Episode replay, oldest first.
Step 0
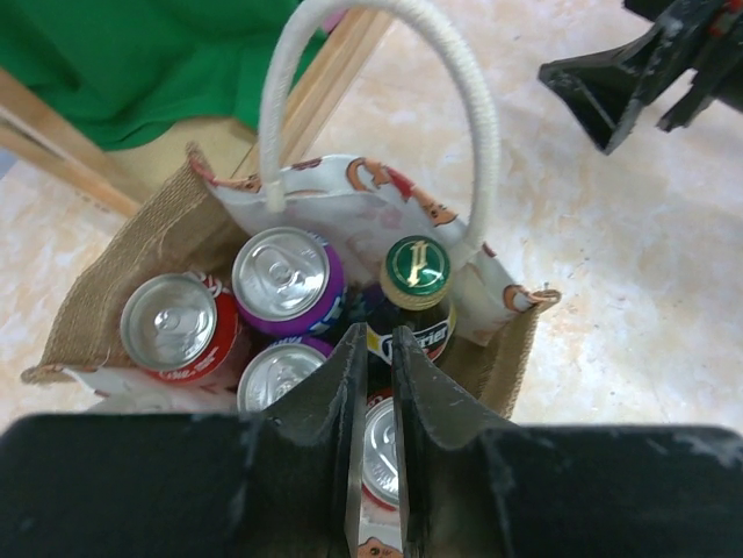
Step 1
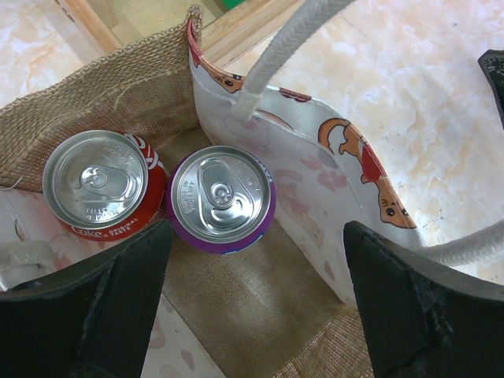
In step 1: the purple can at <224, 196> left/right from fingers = 1.9 centimeters left
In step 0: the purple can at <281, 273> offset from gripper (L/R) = 5.5 centimeters left
